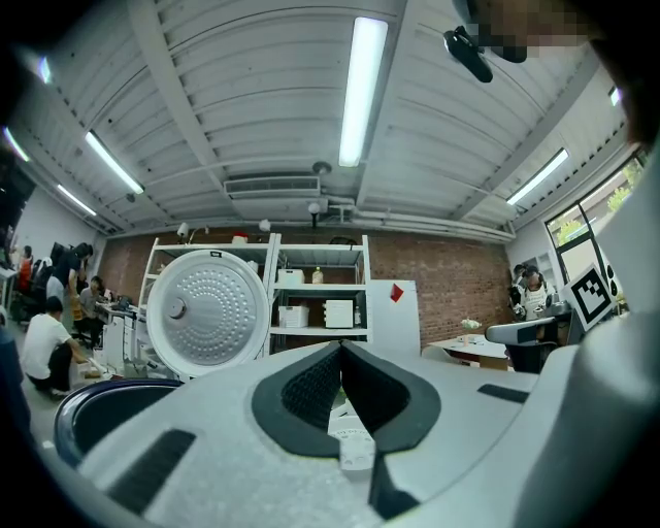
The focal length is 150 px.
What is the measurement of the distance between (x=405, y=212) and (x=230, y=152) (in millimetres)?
2786

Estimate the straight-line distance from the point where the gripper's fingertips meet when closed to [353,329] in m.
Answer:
1.371

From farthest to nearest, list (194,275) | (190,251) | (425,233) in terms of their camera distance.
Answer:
(425,233) → (190,251) → (194,275)

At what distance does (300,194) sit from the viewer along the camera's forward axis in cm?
187.2

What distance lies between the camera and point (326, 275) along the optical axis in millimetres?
2129

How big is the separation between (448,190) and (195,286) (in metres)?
2.892

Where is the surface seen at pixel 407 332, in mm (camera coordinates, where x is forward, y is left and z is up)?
(1379, -710, -674)

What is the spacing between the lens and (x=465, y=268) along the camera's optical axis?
2.360 metres

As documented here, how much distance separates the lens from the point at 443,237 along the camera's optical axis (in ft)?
8.353

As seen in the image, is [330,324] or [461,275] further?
[461,275]

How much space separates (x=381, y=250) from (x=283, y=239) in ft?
4.922

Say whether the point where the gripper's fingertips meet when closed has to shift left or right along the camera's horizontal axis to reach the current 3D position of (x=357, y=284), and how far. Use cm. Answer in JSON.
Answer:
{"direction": "right", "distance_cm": 28.5}

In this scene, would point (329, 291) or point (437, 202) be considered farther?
point (437, 202)

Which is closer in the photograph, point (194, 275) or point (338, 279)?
point (194, 275)

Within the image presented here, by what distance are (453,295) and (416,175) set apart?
193.8 centimetres

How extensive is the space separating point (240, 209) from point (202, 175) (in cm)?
77.9

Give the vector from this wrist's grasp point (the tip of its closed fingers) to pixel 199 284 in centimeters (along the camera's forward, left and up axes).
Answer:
(14.8, 28.5, 1.2)

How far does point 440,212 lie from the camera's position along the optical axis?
8.166 ft

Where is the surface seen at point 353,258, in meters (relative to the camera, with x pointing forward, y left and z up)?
(1.867, -0.215, 0.068)

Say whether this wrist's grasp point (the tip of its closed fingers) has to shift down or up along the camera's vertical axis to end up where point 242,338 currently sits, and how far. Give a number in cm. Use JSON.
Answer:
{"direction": "down", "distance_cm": 9.0}

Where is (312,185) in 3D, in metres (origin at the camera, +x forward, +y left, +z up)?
(1.744, 0.268, 0.947)

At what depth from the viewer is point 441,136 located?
1209 mm

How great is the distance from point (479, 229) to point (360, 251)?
7.921 ft

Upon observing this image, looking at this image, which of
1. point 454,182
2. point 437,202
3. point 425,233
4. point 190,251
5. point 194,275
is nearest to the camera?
point 194,275

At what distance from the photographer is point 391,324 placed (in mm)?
1398

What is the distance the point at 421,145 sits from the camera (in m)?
1.374

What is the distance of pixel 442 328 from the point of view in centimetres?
199.1
